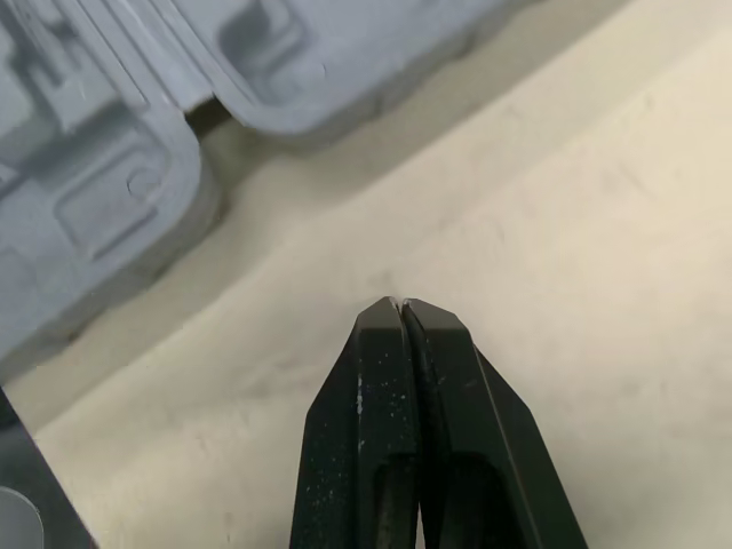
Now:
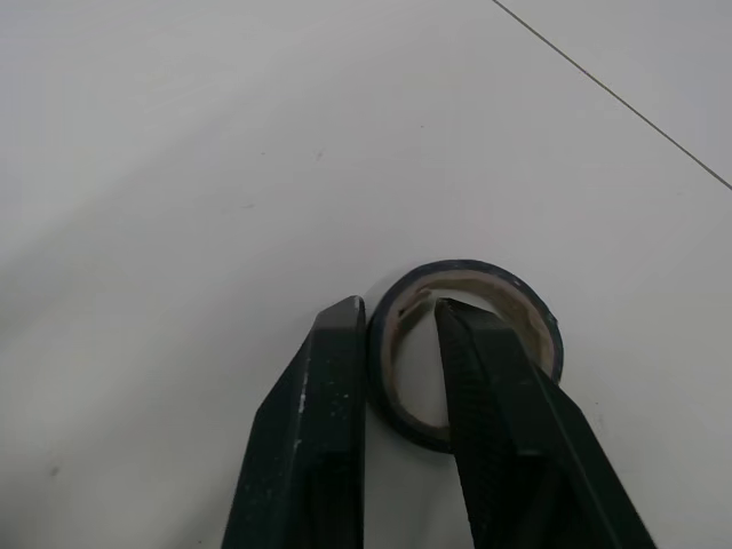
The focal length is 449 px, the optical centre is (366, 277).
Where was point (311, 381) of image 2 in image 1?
on the gripper
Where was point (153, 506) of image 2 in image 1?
out of view
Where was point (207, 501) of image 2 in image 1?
out of view
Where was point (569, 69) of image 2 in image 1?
out of view
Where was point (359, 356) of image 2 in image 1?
on the gripper
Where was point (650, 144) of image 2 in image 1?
out of view
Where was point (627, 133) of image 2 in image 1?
out of view
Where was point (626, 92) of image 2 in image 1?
out of view
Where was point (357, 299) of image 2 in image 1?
on the gripper
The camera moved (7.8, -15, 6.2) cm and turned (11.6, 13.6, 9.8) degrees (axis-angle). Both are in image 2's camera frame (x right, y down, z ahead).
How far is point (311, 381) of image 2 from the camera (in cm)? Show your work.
Same point in image 1: it moves with the camera, so can't triangulate
Depth ≈ 6.5 cm
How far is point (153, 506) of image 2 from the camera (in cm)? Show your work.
Same point in image 1: out of view, so can't triangulate
Depth ≈ 8.9 cm
